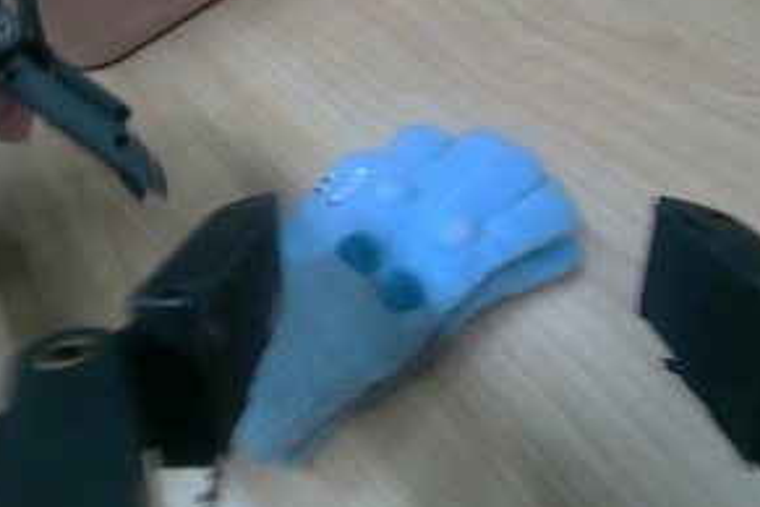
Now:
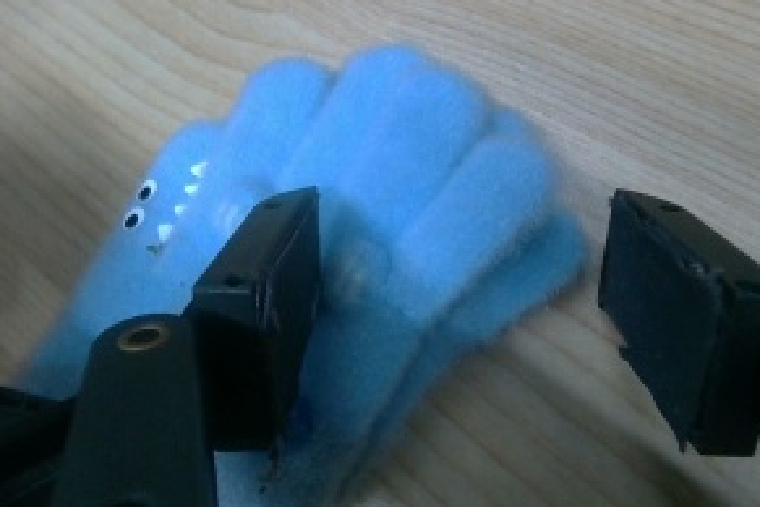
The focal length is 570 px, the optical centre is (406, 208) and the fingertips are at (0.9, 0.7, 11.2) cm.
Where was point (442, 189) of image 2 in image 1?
[512, 206]
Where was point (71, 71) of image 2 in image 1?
[276, 104]
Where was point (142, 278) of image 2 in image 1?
[319, 217]
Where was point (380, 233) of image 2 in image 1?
[473, 218]
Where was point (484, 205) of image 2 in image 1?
[536, 219]
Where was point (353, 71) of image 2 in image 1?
[464, 140]
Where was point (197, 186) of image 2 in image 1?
[358, 180]
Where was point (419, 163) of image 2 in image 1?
[495, 187]
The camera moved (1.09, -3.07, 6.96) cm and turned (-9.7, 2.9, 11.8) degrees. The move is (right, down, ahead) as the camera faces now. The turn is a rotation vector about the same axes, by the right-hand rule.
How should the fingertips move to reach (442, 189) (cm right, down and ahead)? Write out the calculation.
Same point in image 1: (512, 206)
Lens distortion: small
Without the rotation = (512, 206) rotated by (9.7, -2.9, -11.8) degrees = (472, 91)
Shift in y = 91 - 189 = -98 px
Pixels from centre = 91 - 208 = -117 px
Depth = (focal length · move down - pixels from centre · move ahead) / shift = (570 · (-3.07) - (-117) · 6.96) / (-98) = (-1749.9 - (-814.32)) / (-98) = -935.58 / (-98) = 9.5 cm
Right of the camera = (x - centre x) · depth / focal length = (442 - 406) · 9.5 / 570 = 0.6 cm
Down from the camera = (y - centre y) · depth / focal length = (189 - 208) · 9.5 / 570 = -0.3 cm
From the fingertips = (right, down, depth) - fingertips = (0.6, -0.3, 9.5) - (0.9, 0.7, 11.2) = (-0.3, -1.0, -1.7) cm
Between the fingers? maybe
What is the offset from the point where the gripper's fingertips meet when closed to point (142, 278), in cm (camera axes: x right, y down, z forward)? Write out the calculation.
Same point in image 1: (319, 217)
Lens distortion: small
Without the rotation = (319, 217) rotated by (9.7, -2.9, -11.8) degrees = (282, 141)
Shift in x = 282 - 142 = 140 px
Pixels from centre = 282 - 406 = -124 px
Depth = (focal length · move right - pixels from centre · move ahead) / shift = (570 · 1.09 - (-124) · 6.96) / 140 = (621.3 - (-863.04)) / 140 = 1484.34 / 140 = 10.6 cm
Right of the camera = (x - centre x) · depth / focal length = (142 - 406) · 10.6 / 570 = -4.9 cm
Down from the camera = (y - centre y) · depth / focal length = (278 - 208) · 10.6 / 570 = 1.3 cm
From the fingertips = (right, down, depth) - fingertips = (-4.9, 1.3, 10.6) - (0.9, 0.7, 11.2) = (-5.8, 0.6, -0.6) cm
Between the fingers? no
